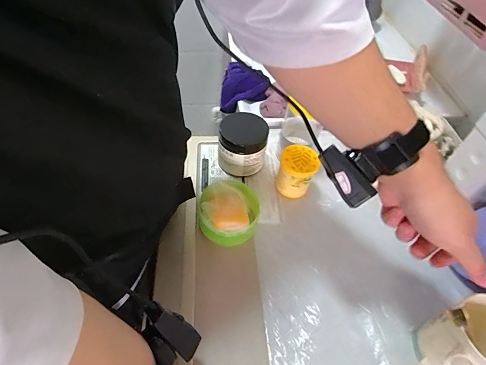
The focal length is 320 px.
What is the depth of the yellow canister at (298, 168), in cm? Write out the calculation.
Opposite edges: (296, 144), (296, 198)
Actual size ≈ 9.6 cm
Size in pixels = 198 - 144 = 54 px
Depth = focal length * actual size / size in pixels = 320 * 9.6 / 54 = 56.9 cm
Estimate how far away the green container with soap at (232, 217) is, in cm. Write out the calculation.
Opposite edges: (228, 179), (228, 246)
Actual size ≈ 11.0 cm
Size in pixels = 246 - 179 = 67 px
Depth = focal length * actual size / size in pixels = 320 * 11.0 / 67 = 52.5 cm
